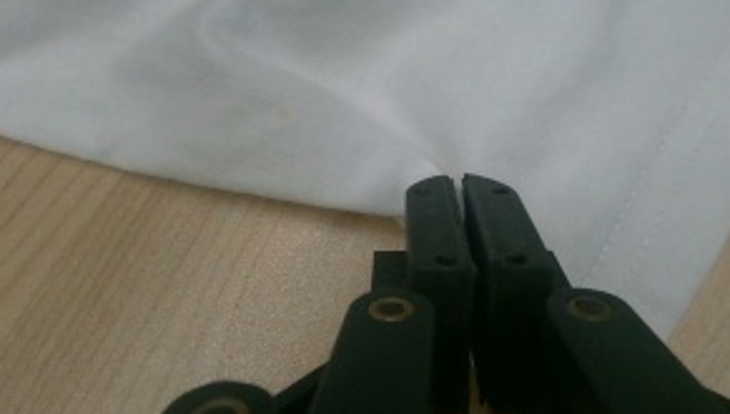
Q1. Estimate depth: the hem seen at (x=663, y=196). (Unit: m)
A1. 0.100

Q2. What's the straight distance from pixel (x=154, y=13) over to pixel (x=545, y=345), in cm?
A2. 10.0

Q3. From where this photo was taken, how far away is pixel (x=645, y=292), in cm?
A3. 9.5

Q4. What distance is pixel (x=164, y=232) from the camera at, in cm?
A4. 11.8

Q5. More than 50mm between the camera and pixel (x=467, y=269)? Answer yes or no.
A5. Yes.

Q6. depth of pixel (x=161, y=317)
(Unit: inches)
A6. 4.5

